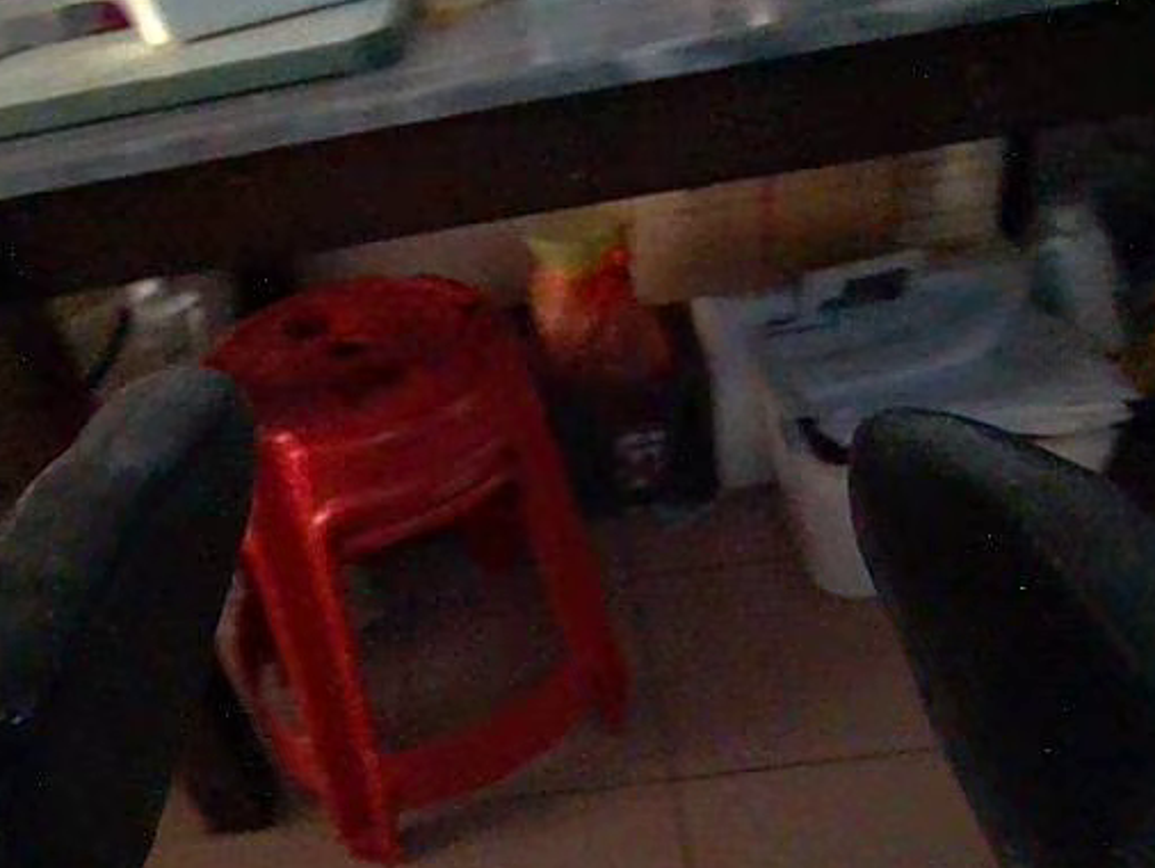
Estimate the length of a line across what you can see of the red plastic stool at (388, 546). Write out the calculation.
True size ≈ 50.9 cm
Edge pixels: (300, 294), (472, 786)
Size in pixels = √((472 - 300)² + (786 - 294)²) = 521 px
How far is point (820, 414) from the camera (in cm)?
95.1
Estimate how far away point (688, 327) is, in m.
1.179
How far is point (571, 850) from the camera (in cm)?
87.8
